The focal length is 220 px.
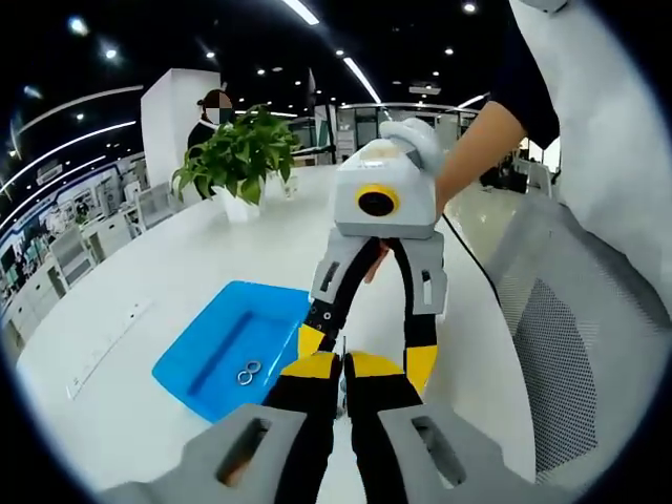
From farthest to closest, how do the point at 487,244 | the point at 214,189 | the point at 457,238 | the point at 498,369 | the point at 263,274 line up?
the point at 487,244 → the point at 214,189 → the point at 457,238 → the point at 263,274 → the point at 498,369

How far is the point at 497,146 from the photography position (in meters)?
0.19

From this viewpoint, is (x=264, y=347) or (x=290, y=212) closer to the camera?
(x=264, y=347)

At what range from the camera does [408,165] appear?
12.3 cm

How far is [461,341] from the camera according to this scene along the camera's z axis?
0.698 ft

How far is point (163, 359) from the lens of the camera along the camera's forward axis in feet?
0.48

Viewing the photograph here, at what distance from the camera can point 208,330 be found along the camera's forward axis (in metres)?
0.21

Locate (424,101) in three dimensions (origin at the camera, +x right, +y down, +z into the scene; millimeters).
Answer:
(2202, -3968, 4515)

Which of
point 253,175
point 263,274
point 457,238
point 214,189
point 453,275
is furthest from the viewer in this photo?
point 214,189

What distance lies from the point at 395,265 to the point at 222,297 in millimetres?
270

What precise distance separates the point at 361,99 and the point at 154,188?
508.5 cm

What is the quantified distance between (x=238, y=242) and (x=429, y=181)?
0.47 m

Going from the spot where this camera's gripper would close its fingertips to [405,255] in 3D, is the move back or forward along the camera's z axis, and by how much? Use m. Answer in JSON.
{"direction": "forward", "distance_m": 0.044}

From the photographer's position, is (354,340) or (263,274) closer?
(354,340)

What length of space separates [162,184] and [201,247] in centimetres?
222.1

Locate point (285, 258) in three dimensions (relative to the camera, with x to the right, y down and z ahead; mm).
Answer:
(-105, 11, 410)

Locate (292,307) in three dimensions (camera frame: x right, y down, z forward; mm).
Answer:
(-56, 63, 248)

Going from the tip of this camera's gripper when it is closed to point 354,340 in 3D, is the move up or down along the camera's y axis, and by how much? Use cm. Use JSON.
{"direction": "down", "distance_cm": 4.0}

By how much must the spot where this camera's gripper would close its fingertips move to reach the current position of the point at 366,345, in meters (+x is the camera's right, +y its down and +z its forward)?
(0.025, 0.044, 0.112)

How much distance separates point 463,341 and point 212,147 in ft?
2.23

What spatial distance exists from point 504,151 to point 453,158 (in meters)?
0.08

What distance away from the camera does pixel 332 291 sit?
0.17 metres

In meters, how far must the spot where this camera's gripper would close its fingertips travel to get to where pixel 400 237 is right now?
0.09

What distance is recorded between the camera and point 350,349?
0.23 m

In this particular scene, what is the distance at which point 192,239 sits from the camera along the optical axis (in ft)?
1.78

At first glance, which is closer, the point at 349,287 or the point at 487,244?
the point at 349,287

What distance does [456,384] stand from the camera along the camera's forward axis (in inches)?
6.58
